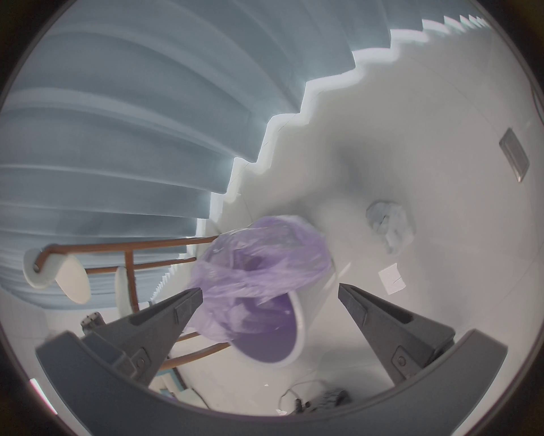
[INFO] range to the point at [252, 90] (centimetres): 31.9
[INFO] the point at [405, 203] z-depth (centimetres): 25.2
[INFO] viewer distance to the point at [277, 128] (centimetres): 46.1
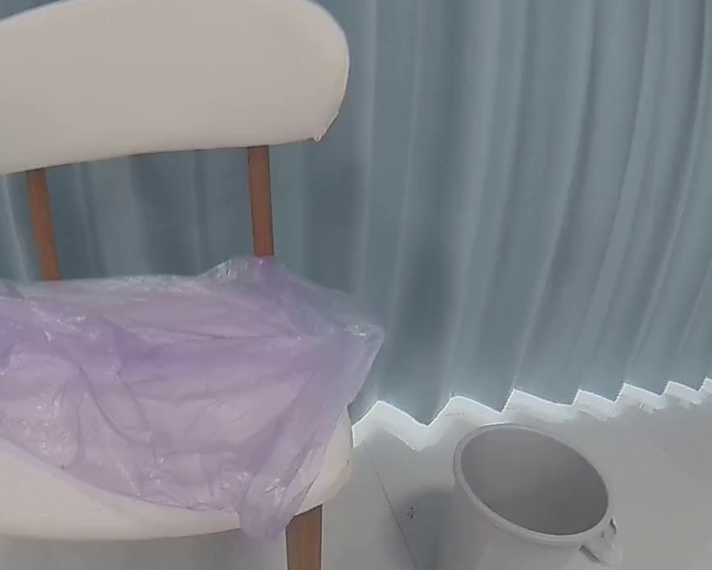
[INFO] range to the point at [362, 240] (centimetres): 79.2
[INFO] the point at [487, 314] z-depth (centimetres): 100.8
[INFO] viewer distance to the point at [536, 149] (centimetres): 88.2
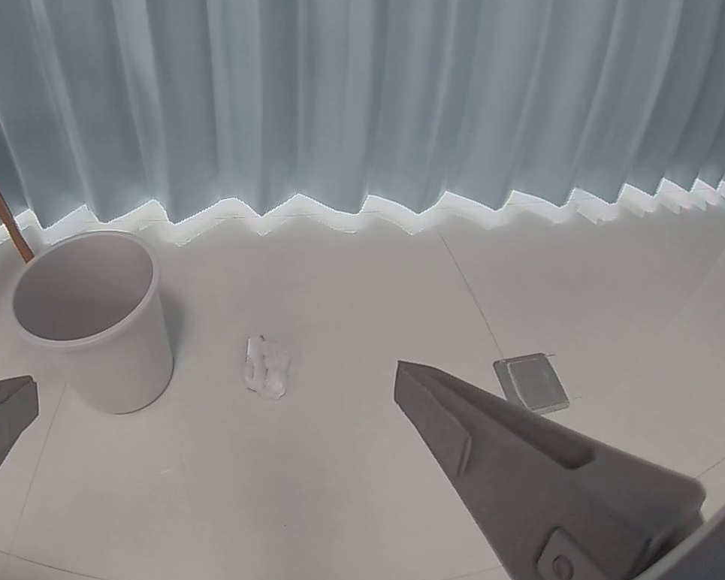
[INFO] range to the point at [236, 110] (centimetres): 72.9
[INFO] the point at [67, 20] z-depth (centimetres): 47.9
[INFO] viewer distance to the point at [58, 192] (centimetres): 69.9
